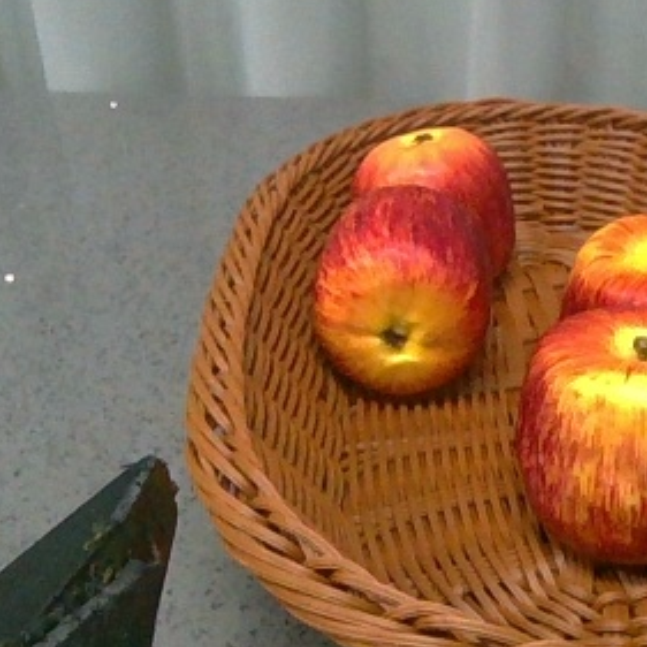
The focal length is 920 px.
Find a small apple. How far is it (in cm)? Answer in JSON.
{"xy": [445, 160], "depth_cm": 36.8}
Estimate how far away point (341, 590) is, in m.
0.193
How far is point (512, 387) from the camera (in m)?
0.354
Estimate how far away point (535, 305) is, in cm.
40.2
